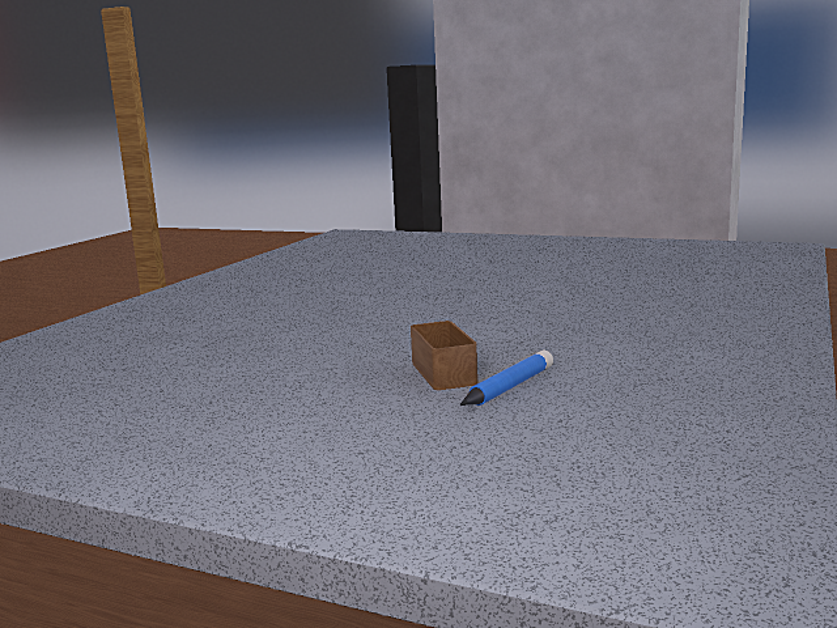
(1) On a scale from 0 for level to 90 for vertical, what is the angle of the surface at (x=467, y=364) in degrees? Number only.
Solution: 90
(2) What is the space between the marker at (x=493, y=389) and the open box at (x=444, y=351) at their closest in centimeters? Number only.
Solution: 1.7
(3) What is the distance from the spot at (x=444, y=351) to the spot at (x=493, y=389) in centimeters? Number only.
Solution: 5.0
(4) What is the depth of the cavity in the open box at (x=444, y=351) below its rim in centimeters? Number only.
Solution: 3.1
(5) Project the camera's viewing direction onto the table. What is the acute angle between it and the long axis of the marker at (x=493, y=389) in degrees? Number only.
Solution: 39
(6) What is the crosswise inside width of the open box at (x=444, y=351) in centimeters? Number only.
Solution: 3.2
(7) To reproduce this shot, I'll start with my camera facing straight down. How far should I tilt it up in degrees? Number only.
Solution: 75
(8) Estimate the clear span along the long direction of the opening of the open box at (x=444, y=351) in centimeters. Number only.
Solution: 6.9
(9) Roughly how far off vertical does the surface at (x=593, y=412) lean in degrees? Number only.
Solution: 90
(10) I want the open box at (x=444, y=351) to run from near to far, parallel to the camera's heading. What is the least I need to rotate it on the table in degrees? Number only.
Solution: 14
